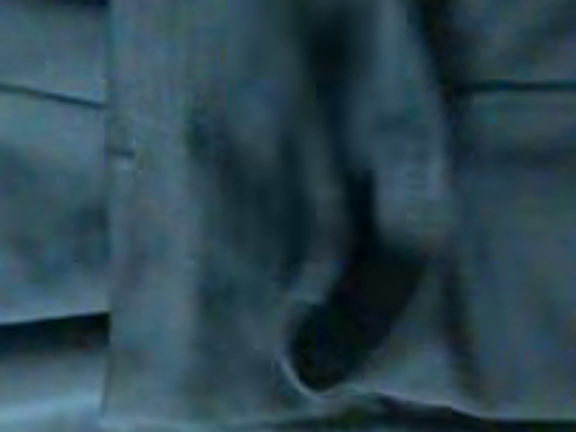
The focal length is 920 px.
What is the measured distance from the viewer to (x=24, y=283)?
20.6cm

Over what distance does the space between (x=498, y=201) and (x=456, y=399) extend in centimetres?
4.3

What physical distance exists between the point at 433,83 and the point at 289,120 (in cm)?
2.9

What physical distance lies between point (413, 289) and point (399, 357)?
0.01 m

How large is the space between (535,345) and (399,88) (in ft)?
0.20

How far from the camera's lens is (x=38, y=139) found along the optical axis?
196 mm

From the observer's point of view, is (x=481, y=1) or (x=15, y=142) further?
(x=15, y=142)

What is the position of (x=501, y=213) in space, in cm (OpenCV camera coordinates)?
(4.3, -0.1, 18.0)

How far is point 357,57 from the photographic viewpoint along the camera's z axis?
17.4 cm

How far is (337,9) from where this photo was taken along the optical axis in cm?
17.1

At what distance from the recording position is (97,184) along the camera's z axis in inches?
7.83

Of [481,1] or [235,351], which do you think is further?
[235,351]

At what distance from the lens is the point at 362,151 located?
0.18 m

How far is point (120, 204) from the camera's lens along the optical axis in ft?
0.63

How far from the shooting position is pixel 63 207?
0.20 metres

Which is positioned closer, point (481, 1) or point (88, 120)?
point (481, 1)

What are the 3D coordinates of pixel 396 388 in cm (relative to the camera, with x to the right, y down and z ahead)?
(2.3, 3.6, 18.8)

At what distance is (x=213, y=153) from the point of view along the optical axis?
0.18 meters

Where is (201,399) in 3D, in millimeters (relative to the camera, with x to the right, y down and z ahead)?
(-18, 40, 203)

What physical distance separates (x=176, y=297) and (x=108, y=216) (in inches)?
0.88
